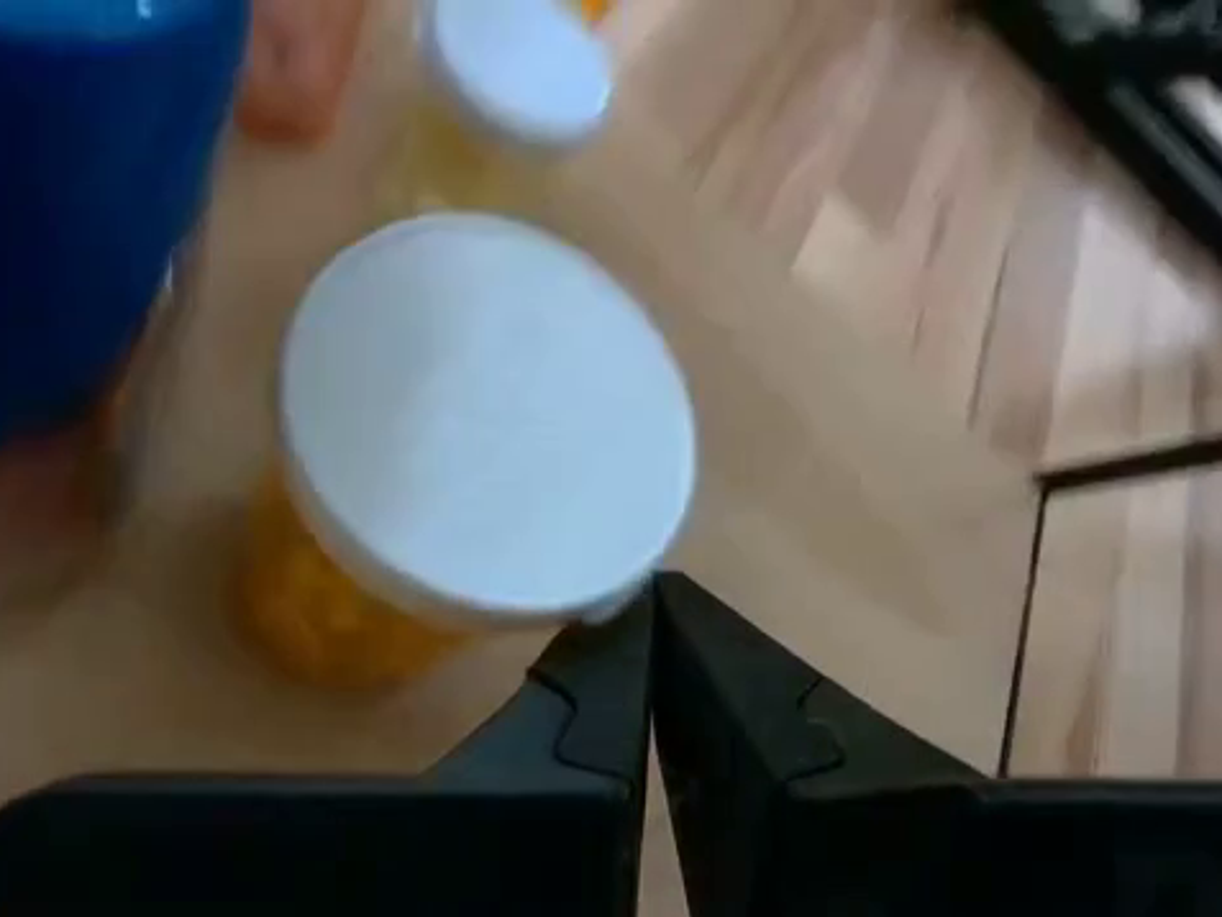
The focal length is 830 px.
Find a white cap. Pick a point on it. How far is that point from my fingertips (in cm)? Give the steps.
Where the fingertips would meet: at (664, 613), depth ≈ 11.0 cm
White cap: at (488, 421), depth ≈ 8.2 cm
Ahead = object depth − fingertip depth = 8.2 − 11.0 = -2.8 cm
Right of the fingertips ≈ -2.0 cm
Down from the fingertips ≈ -2.4 cm
Straight-line distance = √(ahead² + right² + down²) = √((-2.8)² + (-2.0)² + (-2.4)²) = 4.2 cm
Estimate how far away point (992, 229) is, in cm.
36.8
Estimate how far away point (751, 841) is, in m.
0.065
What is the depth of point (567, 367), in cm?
8.9
